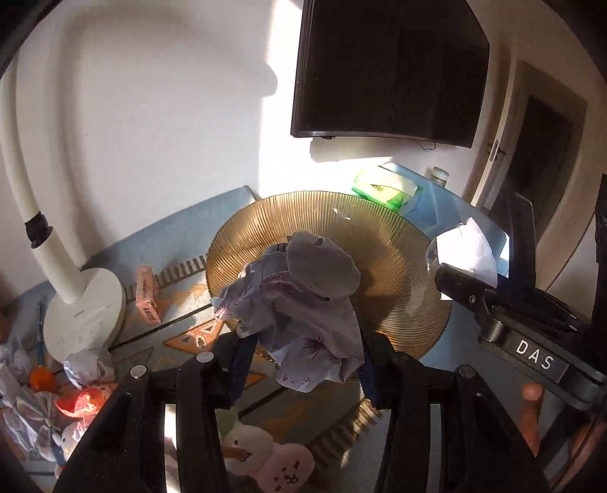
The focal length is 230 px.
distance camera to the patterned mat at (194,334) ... 0.228 meters.
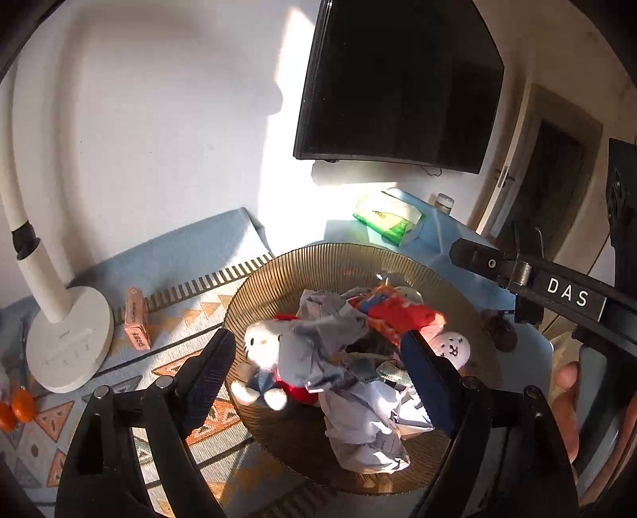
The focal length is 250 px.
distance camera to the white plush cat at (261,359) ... 0.177 meters.
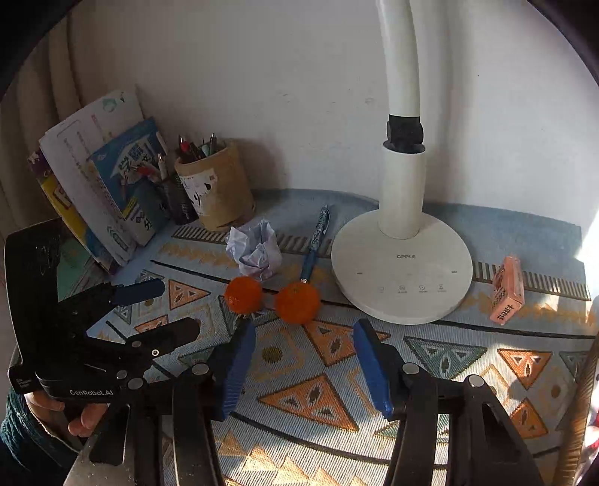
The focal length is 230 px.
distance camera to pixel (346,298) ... 0.221 meters.
